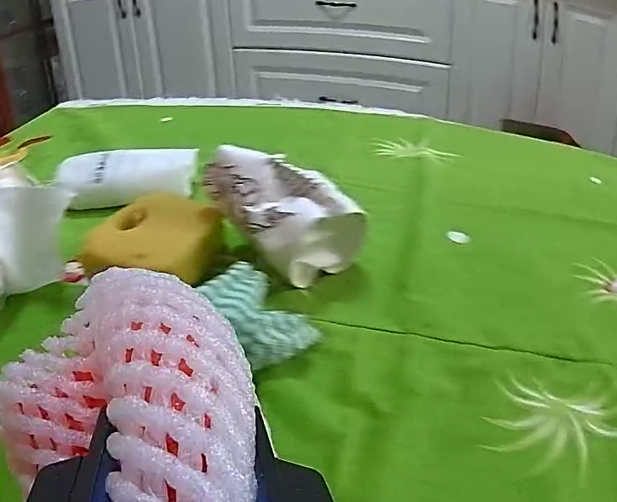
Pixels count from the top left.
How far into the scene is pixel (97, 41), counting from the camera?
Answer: about 180.9 centimetres
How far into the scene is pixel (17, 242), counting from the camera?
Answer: about 23.3 centimetres
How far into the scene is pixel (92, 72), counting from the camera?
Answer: about 189.1 centimetres
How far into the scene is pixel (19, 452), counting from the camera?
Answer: about 11.4 centimetres
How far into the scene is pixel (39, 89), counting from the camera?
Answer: about 202.4 centimetres
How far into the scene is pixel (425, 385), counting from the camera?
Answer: about 20.8 centimetres
